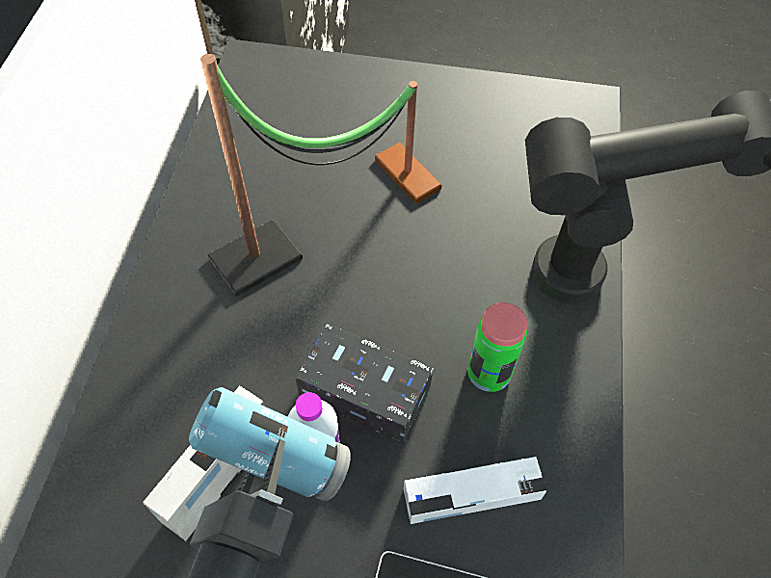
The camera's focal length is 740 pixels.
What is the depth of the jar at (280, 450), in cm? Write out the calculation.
Physical span ≈ 15.6 cm
Opposite edges: (198, 414), (343, 479)
Span in the image = sqrt((343 - 198)^2 + (479 - 414)^2) = 159 px
Depth = focal length * physical span / span in the image = 740 * 15.6 / 159 = 72.6 cm
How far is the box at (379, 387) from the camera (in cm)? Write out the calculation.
Physical span ≈ 16.5 cm
Opposite edges: (308, 356), (420, 406)
Span in the image = sqrt((420 - 308)^2 + (406 - 356)^2) = 123 px
Depth = focal length * physical span / span in the image = 740 * 16.5 / 123 = 99.3 cm
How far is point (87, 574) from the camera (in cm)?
90.4
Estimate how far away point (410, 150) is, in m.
1.188
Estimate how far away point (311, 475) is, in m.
0.722
